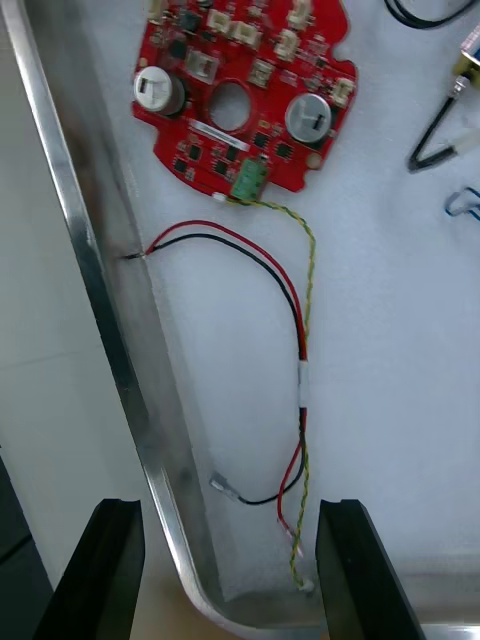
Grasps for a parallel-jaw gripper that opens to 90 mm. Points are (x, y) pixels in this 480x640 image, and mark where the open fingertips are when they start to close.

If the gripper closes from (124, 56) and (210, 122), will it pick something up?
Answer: Yes

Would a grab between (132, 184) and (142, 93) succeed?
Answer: No

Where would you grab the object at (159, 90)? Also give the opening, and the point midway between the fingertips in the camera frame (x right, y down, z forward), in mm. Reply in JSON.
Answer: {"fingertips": [[157, 141], [173, 40]], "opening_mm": 38, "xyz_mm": [-28, -94, 163]}

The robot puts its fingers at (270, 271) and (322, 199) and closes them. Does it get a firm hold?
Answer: No

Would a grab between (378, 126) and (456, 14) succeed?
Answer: No

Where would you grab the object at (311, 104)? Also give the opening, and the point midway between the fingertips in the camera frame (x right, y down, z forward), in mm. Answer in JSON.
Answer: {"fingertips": [[285, 165], [342, 71]], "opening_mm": 38, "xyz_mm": [31, -77, 153]}

